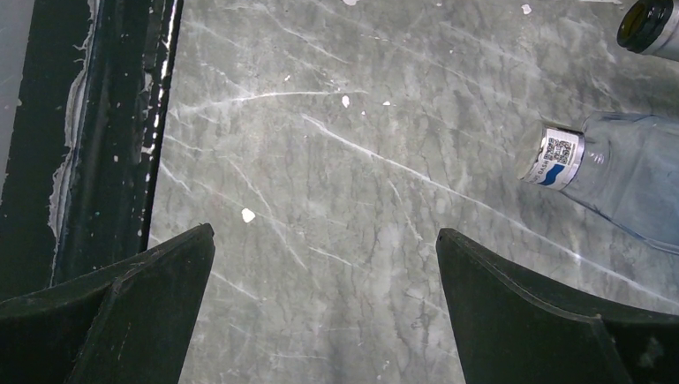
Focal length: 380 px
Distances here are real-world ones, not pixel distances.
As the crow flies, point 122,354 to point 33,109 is 29.0 cm.
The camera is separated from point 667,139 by 17.0 cm.
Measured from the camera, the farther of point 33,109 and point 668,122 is point 33,109.
